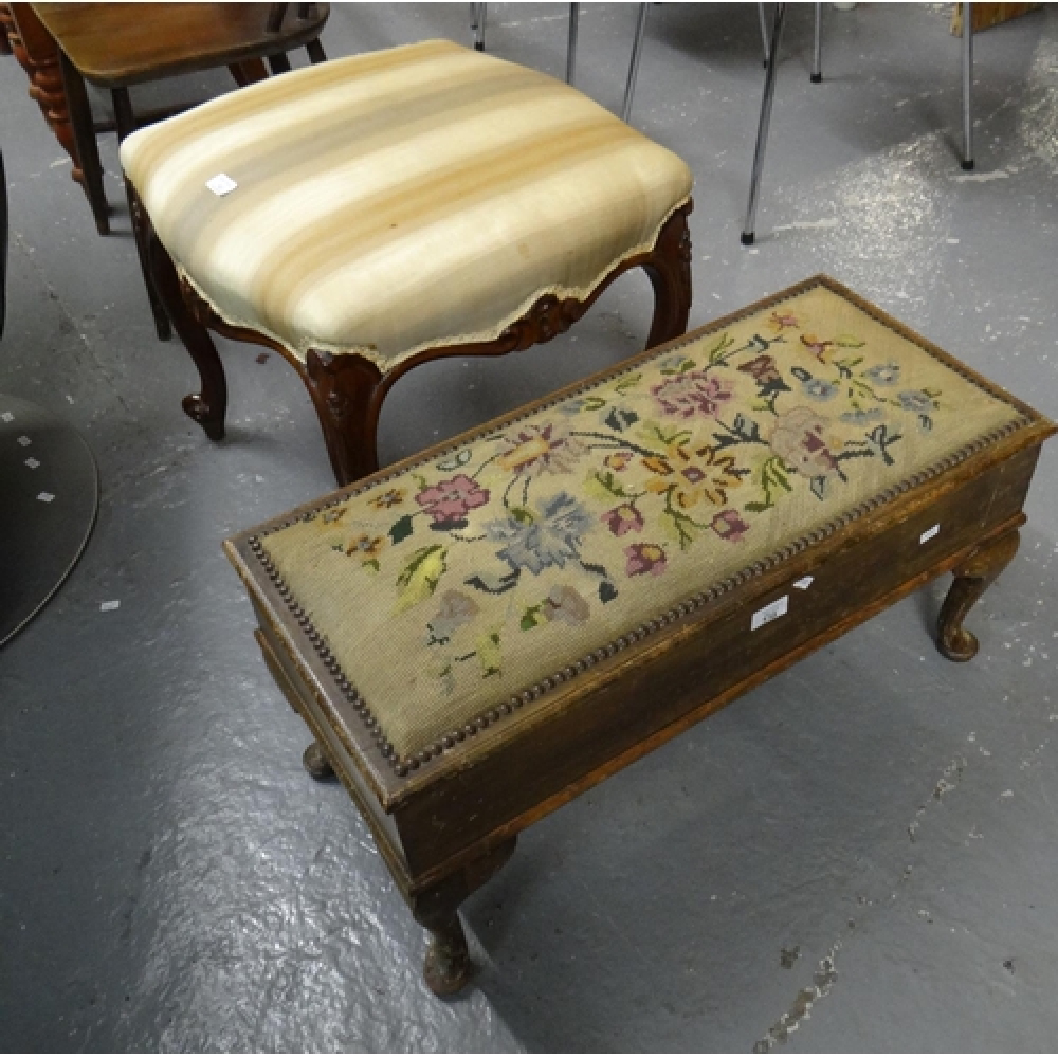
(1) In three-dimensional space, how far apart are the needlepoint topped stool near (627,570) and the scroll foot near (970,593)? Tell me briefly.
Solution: Around 50 cm, point to point.
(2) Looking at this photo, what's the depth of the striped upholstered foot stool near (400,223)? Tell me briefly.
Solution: That's 181 cm.
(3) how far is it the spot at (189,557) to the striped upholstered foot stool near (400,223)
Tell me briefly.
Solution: Somewhere around 54 cm.
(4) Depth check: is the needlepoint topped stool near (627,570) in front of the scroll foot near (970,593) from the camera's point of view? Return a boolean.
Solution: true
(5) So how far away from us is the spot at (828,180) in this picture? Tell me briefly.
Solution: Looks like 271 cm.
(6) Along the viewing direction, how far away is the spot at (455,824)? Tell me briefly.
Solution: That's 148 cm.
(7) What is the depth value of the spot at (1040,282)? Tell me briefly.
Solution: 242 cm from the camera.
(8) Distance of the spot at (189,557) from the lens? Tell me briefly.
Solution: It's 207 cm away.
